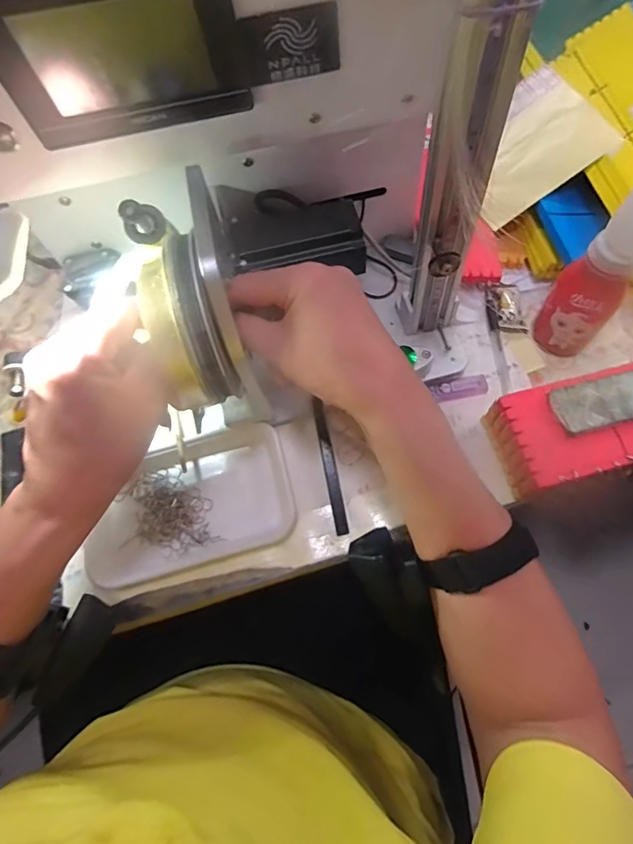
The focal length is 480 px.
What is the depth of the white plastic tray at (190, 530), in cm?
42.2
